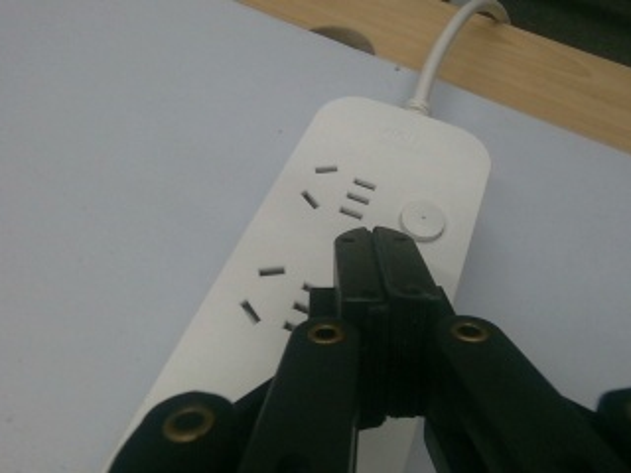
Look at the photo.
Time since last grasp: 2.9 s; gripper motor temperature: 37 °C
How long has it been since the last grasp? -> It has been 2.9 s since the last grasp.
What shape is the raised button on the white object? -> The button is round.
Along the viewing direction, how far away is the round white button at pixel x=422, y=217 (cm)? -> 13.4
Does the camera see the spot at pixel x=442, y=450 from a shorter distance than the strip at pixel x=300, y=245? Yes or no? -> yes
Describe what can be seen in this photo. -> A black gripper with its fingers together is held over a white power strip with a round button and a white cable. The power strip lies on a pale bluish-grey surface. A light wooden edge runs across the top right.
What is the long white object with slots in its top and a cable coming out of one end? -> It is a power strip.
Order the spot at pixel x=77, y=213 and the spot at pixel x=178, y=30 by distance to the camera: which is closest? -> spot at pixel x=77, y=213
